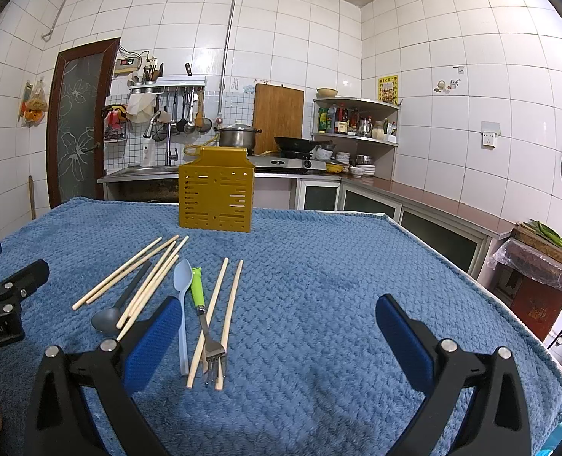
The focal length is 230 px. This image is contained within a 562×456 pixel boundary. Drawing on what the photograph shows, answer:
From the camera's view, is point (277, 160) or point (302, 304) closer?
point (302, 304)

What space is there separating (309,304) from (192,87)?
175.4 centimetres

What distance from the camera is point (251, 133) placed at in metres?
1.423

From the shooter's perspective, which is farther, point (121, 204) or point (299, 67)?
point (299, 67)

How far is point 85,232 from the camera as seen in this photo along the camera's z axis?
372 millimetres

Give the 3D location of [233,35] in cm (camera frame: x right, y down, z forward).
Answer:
(-38.0, -158.0, 140.9)

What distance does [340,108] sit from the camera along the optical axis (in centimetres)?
171.3

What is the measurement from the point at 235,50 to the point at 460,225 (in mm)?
1944

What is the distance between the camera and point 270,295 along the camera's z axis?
11.14 inches

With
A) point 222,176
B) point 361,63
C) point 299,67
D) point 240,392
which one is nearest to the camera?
point 240,392

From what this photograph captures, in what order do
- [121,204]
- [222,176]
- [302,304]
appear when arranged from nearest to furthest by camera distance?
[302,304]
[222,176]
[121,204]

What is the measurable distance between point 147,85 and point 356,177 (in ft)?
5.648

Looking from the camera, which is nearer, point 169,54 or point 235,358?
point 235,358

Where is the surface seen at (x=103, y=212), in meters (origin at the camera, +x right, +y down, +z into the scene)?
(-0.474, -0.042, 0.497)

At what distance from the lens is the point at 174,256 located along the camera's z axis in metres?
0.339

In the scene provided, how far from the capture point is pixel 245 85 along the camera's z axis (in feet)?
5.302

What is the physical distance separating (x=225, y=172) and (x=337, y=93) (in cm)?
199.7

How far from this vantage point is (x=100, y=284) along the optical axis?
23.5 centimetres

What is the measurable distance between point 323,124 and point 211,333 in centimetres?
200.8

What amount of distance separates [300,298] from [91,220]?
1.702ft

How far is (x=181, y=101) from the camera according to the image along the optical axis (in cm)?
144.7

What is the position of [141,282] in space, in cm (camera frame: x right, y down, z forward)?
(-18.6, 7.2, 26.7)

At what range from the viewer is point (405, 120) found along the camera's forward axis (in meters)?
1.554
